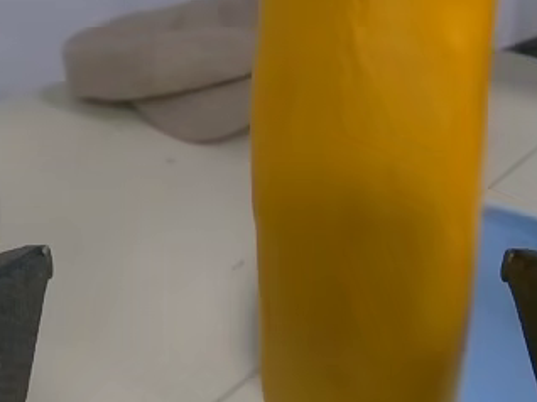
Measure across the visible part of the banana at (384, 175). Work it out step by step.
True span ≈ 2.9 cm
Opposite edges: (252, 165), (479, 183)
Span in pixels = √((479 - 252)² + (183 - 165)²) = 228 px
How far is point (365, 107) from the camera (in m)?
0.077
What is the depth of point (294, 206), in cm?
8.3
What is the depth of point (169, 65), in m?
0.524
